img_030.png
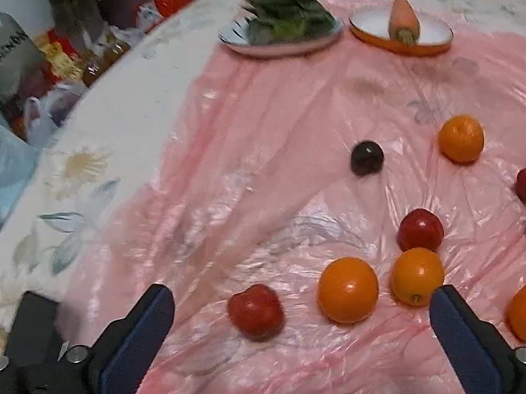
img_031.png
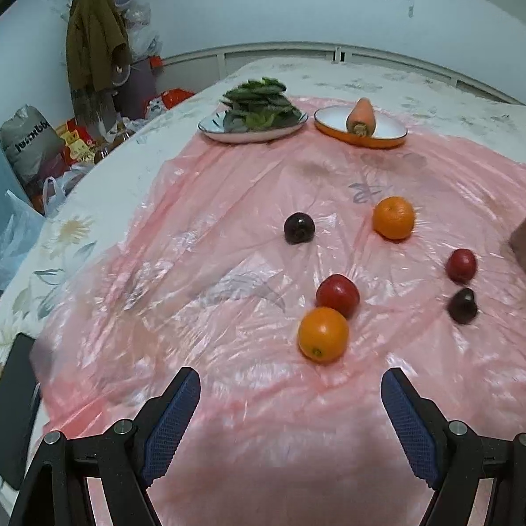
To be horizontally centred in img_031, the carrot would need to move left.
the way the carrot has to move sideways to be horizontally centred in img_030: left.
